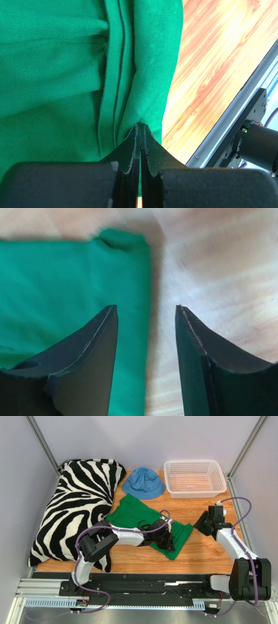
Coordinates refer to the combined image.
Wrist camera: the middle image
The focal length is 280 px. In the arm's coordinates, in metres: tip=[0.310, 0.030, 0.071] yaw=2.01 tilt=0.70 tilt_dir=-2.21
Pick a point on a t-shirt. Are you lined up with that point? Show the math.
T-shirt: at (5, 287)
Spot straight below the gripper: (175, 282)
Offset right in the image ≈ -0.161 m
Offset up in the image ≈ -0.018 m
Image right, in the arm's axes = (cos(yaw), sin(yaw)) = (cos(2.01), sin(2.01)) = (-0.425, 0.905)
Image up, in the arm's axes = (-sin(yaw), cos(yaw)) = (-0.905, -0.425)
Move = offset right × image right + offset up × image up = -0.161 × (-0.425, 0.905) + (-0.018) × (-0.905, -0.425) = (0.085, -0.138) m
New position = tip + move = (0.310, 0.030) + (0.085, -0.138) = (0.395, -0.108) m
Distance to move = √(0.085² + (-0.138)²) = 0.162 m
Lined up (within 0.02 m)? 0.162 ≥ 0.02, so no
